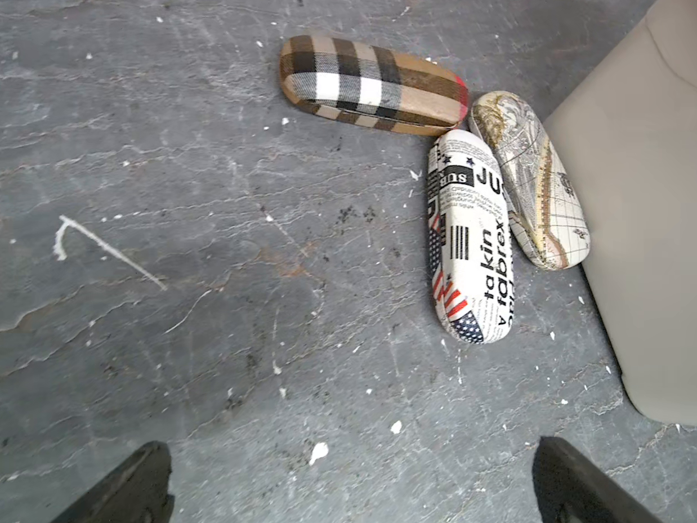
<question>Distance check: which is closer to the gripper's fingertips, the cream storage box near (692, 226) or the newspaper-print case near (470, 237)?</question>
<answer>the newspaper-print case</answer>
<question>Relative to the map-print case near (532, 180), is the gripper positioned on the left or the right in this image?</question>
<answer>left</answer>
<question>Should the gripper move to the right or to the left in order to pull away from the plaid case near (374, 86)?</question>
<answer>left</answer>
